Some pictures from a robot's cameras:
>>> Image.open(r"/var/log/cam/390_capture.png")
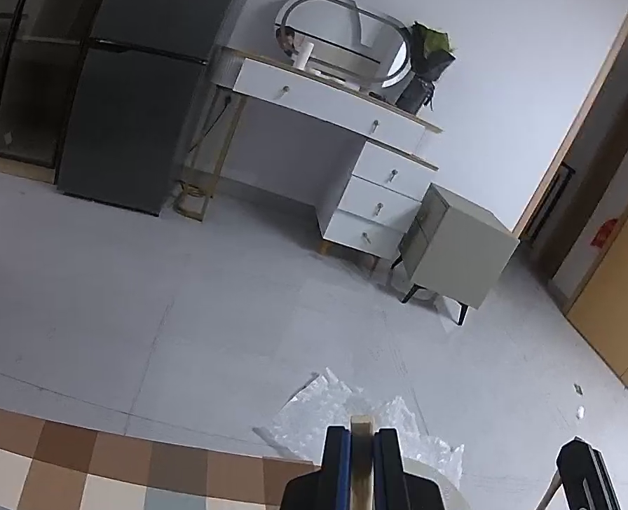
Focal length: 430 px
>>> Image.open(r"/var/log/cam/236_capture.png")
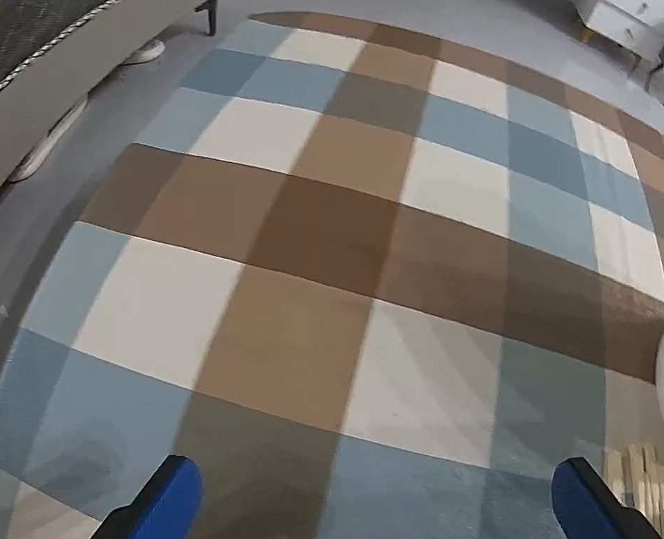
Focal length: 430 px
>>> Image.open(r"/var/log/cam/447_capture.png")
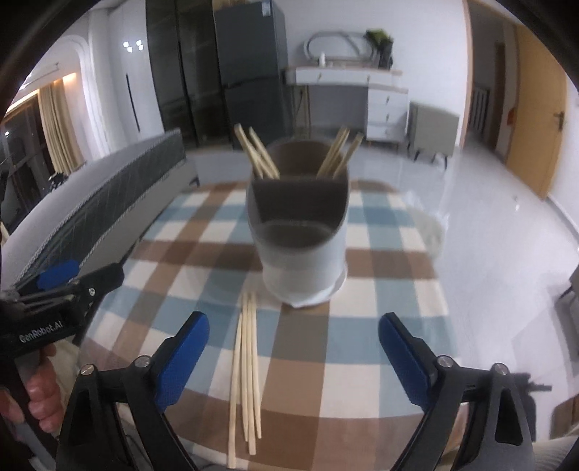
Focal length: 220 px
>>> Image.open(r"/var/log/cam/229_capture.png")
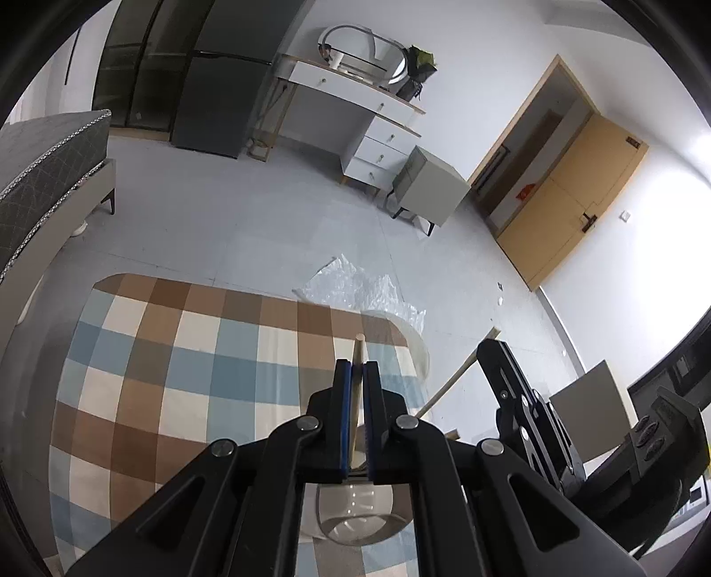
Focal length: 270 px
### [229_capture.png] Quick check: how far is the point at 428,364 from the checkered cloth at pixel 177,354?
0.65 meters

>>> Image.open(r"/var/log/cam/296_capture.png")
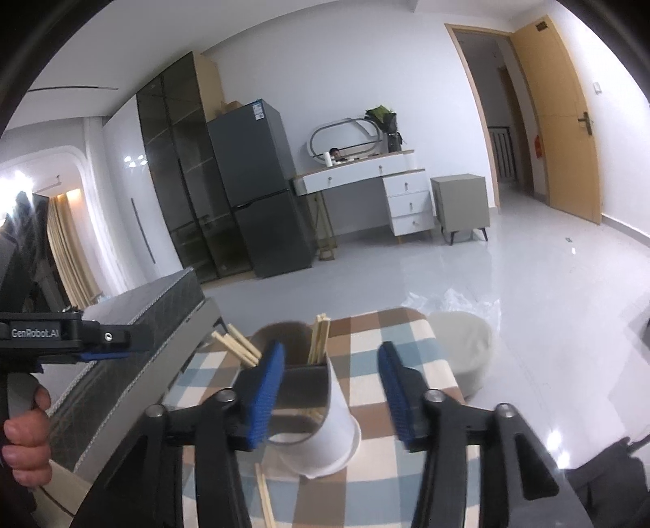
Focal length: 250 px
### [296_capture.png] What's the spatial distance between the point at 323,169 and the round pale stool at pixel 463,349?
1.56 meters

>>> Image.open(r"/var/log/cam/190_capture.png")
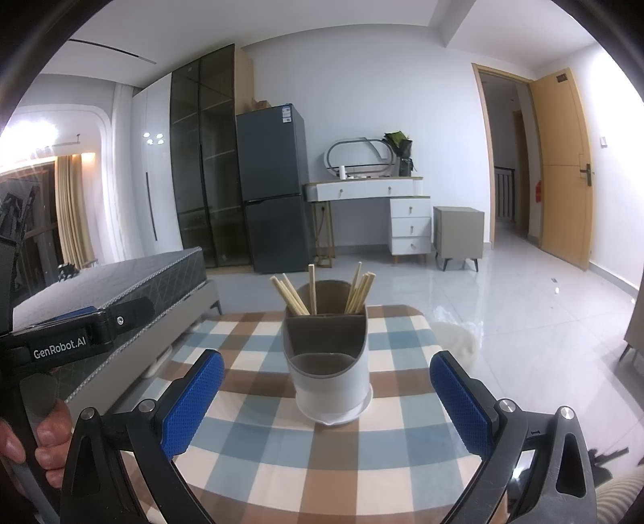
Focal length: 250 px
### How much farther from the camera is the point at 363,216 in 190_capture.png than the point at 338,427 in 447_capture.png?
2.21 meters

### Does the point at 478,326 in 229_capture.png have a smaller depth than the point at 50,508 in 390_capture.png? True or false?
false

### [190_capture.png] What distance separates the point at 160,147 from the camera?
1.86 meters

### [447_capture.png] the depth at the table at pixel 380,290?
0.29 meters

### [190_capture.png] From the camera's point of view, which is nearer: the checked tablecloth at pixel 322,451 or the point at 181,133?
the checked tablecloth at pixel 322,451

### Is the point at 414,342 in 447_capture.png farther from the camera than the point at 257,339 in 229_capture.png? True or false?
false

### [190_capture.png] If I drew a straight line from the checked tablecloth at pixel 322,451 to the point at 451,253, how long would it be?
1.79 meters

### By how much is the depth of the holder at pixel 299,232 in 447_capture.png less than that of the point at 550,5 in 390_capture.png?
1.57 meters

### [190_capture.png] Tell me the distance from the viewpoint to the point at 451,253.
1.73 meters

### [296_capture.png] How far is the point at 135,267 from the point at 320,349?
2.94 meters

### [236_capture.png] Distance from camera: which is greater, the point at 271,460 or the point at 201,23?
the point at 201,23

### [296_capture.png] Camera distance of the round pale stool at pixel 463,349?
0.58 meters

